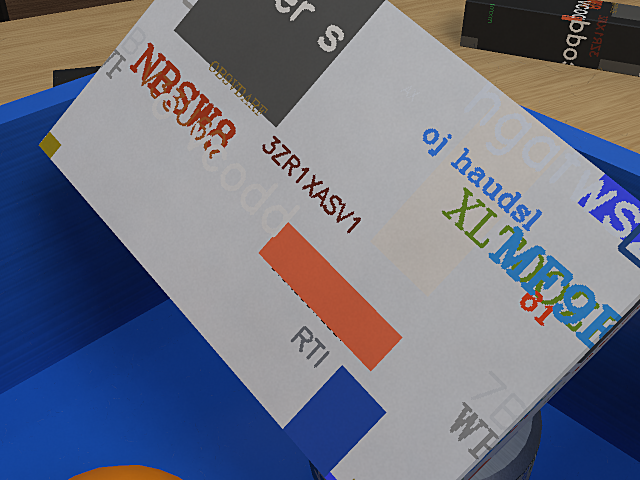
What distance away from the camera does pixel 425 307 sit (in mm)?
198

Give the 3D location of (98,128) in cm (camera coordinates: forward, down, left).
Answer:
(24.3, -3.5, 6.9)

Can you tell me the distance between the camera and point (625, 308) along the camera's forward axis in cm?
18.1

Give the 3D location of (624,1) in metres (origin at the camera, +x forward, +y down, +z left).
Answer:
(0.708, -0.217, -0.278)

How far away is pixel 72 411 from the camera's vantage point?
31.9cm

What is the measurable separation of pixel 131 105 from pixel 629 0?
607mm

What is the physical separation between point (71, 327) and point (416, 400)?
194 millimetres

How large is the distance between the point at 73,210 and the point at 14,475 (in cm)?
10.4

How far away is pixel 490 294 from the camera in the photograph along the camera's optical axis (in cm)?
19.2

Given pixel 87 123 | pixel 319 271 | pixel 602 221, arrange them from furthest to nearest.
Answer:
1. pixel 87 123
2. pixel 319 271
3. pixel 602 221

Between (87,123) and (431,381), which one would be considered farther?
(87,123)

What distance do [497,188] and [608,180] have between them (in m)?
0.026

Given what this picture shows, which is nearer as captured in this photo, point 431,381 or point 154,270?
point 431,381

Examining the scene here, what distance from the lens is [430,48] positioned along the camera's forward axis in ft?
0.679

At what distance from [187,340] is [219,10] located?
0.168 m

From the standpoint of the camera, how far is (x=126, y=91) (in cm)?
24.2

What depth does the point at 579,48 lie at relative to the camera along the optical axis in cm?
58.7

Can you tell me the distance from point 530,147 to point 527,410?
0.064 m

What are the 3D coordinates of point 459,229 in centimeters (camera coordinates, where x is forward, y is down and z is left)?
(19.7, -0.3, -3.5)

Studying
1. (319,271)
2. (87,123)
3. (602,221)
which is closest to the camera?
(602,221)

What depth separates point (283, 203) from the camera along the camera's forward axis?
0.217 m

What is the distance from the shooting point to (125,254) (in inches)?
13.40
